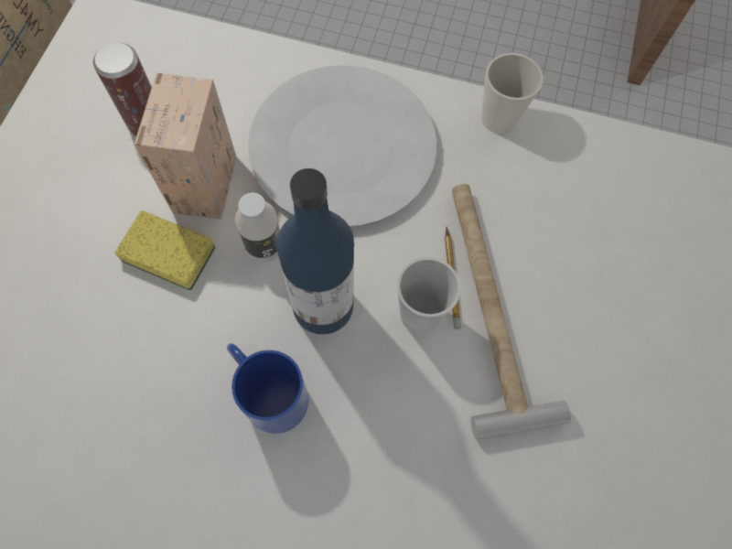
Query: What is the true 3D distance from point <556, 290> to the mug @ <269, 389>? I need it in inches. A rough figure will do. Tell me briefly.
Result: Approximately 15 inches.
Query: For this image, determine the depth of the sponge @ <166, 250>. I need it in inches. A rough figure will do. Tell me briefly.
Result: 31 inches, roughly.
Query: I'd like the distance from the camera to the plate @ <345, 141>. I need it in inches. A rough figure will do. Answer in a sentence.
Result: It's roughly 35 inches from the lens.
Query: How far back from the lens is the cup @ <426, 293>? I need it in inches. A rough figure will do. Tell me briefly.
Result: Somewhere near 31 inches.
Query: Calculate the distance from the sponge @ <166, 250> to the plate @ <345, 141>. I need it in inches. A rough figure will do. Tell me briefly.
Result: Somewhere around 11 inches.
Query: i need the depth for point <366, 213>
I need it in inches. A rough figure will do. Tell me briefly.
Result: Around 33 inches.
Query: Measure the straight-line distance from the cup @ <426, 293> to point <366, 213>. I need it in inches. A rough figure will do. Answer in a sentence.
Result: I get 5 inches.
